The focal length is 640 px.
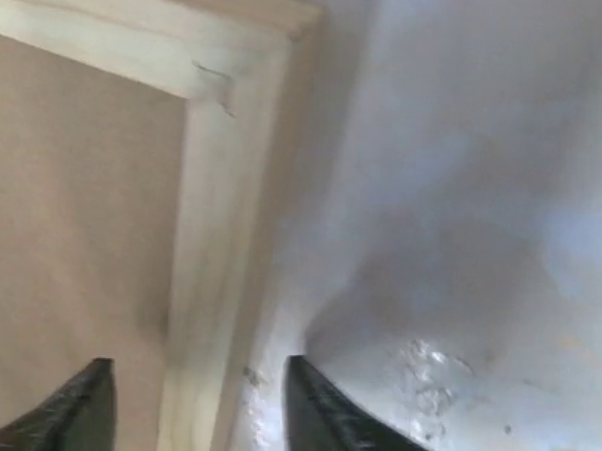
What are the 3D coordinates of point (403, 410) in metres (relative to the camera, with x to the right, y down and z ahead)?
(0.023, 0.042, 0.146)

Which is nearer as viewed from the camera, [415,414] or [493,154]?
[493,154]

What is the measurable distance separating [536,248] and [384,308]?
32 mm

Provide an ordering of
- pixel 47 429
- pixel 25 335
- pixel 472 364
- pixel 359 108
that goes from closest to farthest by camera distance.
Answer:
1. pixel 47 429
2. pixel 359 108
3. pixel 472 364
4. pixel 25 335

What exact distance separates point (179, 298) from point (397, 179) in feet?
0.189

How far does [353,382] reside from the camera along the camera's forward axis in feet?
0.485

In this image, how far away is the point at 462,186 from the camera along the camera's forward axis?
11.3 cm

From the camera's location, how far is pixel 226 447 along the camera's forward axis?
18.0 centimetres

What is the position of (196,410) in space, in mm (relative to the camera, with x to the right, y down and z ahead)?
(-27, 49, 163)

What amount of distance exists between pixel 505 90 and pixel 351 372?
0.235 ft

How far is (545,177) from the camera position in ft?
0.352

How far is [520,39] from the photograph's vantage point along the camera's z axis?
9.8 centimetres

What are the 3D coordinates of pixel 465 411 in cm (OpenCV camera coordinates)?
(3.5, 4.1, 14.0)

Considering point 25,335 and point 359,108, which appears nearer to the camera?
point 359,108

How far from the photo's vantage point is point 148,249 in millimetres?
145

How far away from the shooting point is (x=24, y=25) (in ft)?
0.382

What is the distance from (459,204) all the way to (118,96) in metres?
0.068

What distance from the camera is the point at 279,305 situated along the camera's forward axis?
0.143 metres

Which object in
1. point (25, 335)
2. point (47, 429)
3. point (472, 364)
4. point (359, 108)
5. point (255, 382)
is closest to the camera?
point (47, 429)

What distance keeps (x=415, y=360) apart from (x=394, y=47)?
66 millimetres

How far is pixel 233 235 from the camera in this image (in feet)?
0.417

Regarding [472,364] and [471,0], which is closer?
[471,0]
